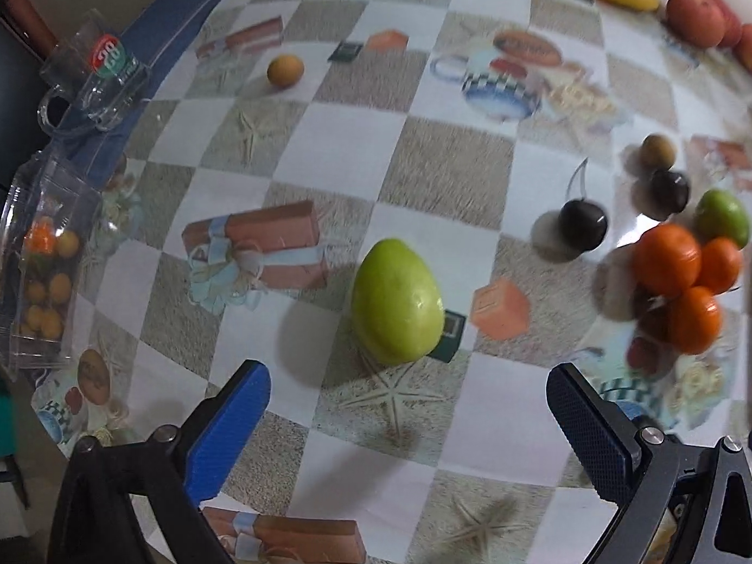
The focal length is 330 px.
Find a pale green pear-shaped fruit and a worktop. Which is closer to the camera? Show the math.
Pale green pear-shaped fruit: pixel (398, 301), depth ≈ 13.0 cm
Worktop: pixel (444, 154), depth ≈ 18.2 cm
Depths: 13.0 < 18.2
Answer: pale green pear-shaped fruit
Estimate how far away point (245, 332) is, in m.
0.165
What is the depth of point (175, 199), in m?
0.188
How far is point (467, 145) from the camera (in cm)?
18.3
